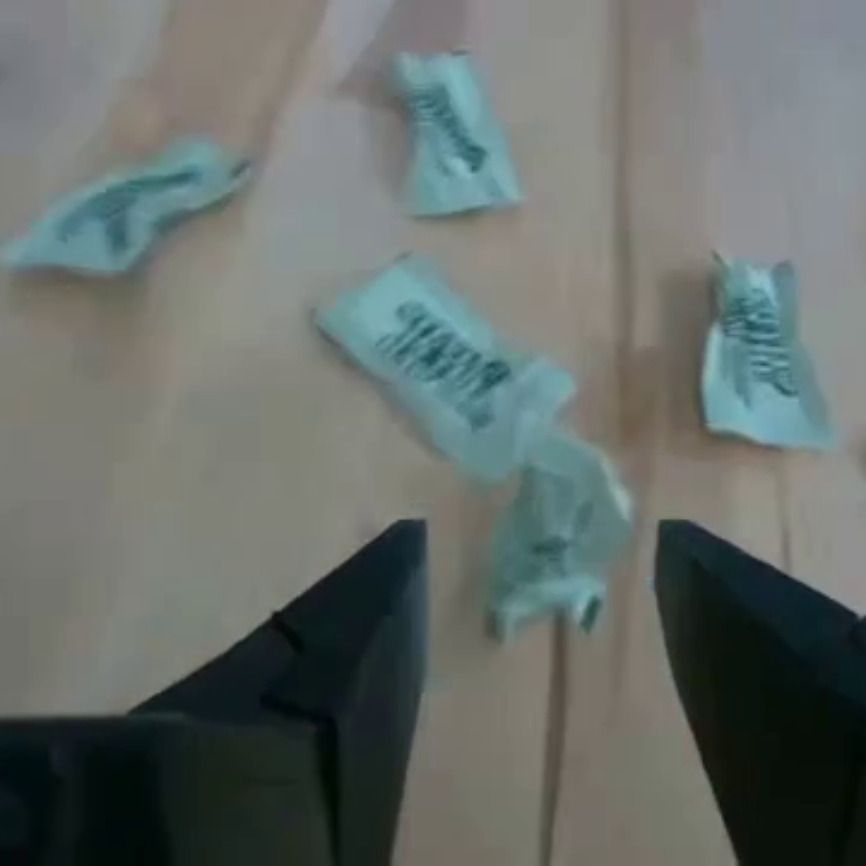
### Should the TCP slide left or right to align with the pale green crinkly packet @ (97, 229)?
I'm going with left.

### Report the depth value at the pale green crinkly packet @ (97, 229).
Maybe 173 millimetres.

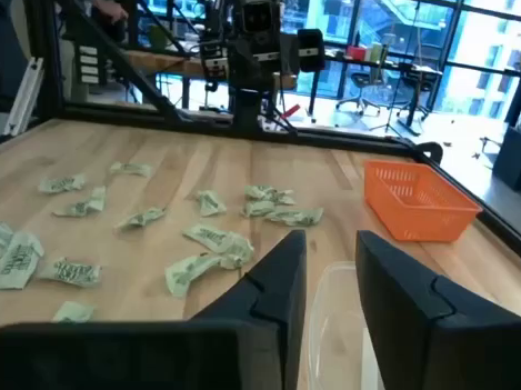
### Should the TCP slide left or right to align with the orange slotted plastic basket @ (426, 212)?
I'm going with right.

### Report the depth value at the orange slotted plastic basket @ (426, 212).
Maybe 432 millimetres.

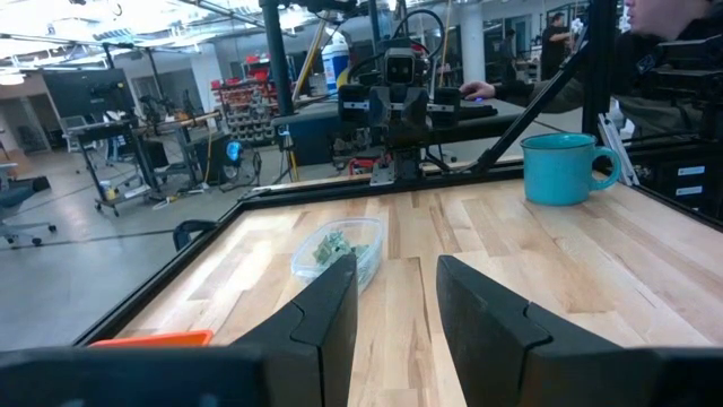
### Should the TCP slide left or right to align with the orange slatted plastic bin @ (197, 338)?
I'm going with left.

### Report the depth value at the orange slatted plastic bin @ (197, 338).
Maybe 291 millimetres.

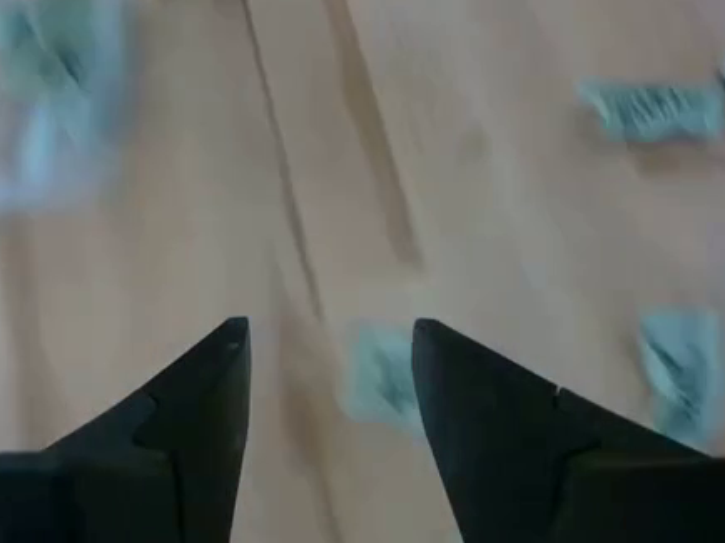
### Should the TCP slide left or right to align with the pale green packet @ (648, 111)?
I'm going with right.

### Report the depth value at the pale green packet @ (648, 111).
Maybe 203 millimetres.

